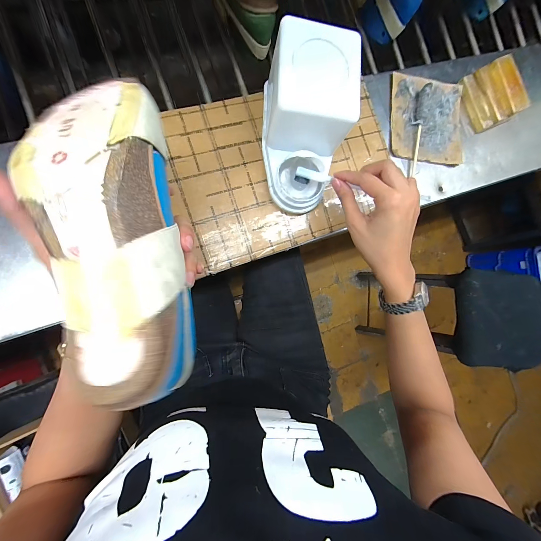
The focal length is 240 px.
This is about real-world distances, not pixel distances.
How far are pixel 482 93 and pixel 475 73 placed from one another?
3.9 cm

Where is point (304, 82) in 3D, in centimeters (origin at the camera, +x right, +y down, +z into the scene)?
(3.7, -20.5, 25.6)

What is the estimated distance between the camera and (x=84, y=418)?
0.788 feet

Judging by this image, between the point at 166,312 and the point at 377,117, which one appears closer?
the point at 166,312

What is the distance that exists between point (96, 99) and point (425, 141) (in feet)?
1.540

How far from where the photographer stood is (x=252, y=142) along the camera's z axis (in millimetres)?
346

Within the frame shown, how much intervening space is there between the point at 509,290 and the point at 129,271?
0.908m

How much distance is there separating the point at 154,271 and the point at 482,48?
0.804 m

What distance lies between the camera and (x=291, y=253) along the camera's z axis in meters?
0.446

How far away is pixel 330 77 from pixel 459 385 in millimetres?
1747

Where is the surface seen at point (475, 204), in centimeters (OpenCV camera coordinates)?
(113.9, -36.5, 130.5)

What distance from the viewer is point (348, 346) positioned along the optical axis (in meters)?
1.211

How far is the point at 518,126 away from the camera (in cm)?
44.7

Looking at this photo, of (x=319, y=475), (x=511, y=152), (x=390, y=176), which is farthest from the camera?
(x=511, y=152)

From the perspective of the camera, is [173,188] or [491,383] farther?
[491,383]

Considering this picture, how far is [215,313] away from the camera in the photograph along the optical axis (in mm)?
480

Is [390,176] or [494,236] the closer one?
[390,176]

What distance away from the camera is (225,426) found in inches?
8.00

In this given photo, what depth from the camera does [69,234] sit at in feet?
0.458

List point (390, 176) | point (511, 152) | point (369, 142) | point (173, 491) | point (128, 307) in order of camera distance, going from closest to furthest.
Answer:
point (128, 307) < point (173, 491) < point (390, 176) < point (369, 142) < point (511, 152)

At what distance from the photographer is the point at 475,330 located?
0.666 m

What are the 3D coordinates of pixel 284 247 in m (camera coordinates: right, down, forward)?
(0.021, -0.035, 0.349)

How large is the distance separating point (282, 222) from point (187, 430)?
268 mm
